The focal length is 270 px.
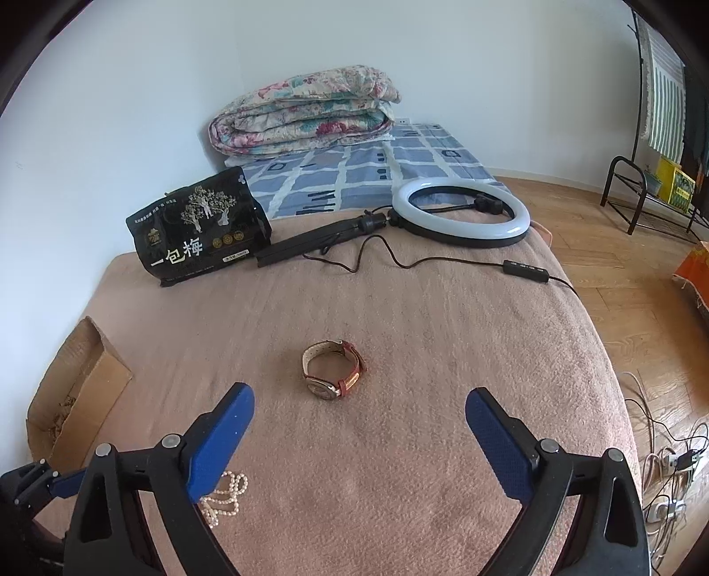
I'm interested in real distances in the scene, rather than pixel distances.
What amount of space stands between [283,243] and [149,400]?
0.955 feet

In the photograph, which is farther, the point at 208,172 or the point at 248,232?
the point at 208,172

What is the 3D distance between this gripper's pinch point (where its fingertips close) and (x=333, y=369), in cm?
13.9

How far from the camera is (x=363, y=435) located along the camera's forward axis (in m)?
0.21

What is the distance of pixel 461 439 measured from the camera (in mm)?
199

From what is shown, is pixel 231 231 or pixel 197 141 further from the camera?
pixel 197 141

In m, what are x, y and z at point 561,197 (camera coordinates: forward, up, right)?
(1.146, 0.635, 1.179)

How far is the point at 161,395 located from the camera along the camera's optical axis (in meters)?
0.26

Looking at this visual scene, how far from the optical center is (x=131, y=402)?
0.25m

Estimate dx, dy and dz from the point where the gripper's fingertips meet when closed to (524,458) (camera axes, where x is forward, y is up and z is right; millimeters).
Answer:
(-70, -8, 48)

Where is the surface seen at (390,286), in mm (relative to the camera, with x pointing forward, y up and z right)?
(333, 25, 42)

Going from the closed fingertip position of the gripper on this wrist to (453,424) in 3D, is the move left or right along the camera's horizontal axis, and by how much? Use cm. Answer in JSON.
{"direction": "right", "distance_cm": 8.1}

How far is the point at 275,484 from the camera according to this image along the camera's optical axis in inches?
7.45

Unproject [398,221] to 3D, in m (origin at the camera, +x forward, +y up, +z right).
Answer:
(0.421, 0.139, 0.066)

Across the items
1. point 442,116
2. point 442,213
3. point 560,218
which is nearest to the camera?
point 442,213

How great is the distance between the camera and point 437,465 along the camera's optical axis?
18.8 centimetres

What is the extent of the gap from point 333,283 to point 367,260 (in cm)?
6.2

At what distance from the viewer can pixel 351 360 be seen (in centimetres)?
26.4

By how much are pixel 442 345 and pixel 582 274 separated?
0.90 m

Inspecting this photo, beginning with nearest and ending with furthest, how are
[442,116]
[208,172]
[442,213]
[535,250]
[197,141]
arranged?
[535,250]
[442,213]
[197,141]
[208,172]
[442,116]

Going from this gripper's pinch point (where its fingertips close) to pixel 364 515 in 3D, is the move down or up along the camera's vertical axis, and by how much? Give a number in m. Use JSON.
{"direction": "down", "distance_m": 0.125}

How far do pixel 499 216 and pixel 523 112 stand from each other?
50.17 inches

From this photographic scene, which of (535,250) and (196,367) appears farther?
(535,250)

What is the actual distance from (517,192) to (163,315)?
1564 millimetres

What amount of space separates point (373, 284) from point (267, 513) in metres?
0.28

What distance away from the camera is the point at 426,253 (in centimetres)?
37.1

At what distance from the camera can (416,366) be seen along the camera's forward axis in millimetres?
255
